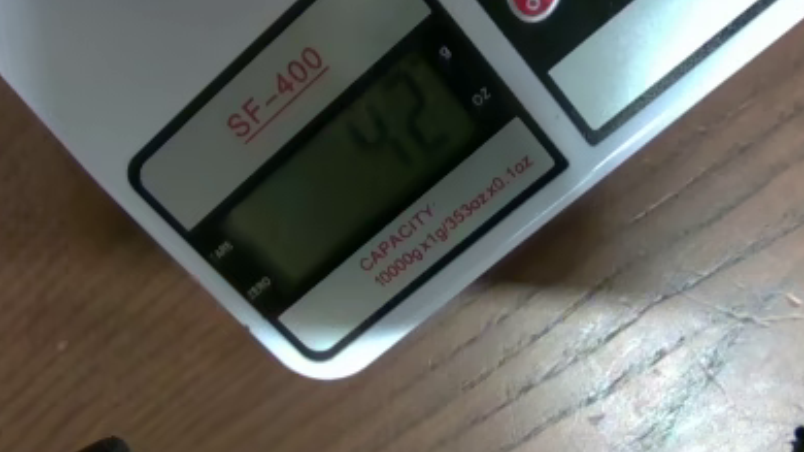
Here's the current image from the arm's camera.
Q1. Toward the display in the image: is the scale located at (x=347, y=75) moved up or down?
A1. down

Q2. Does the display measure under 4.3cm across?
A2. Yes.

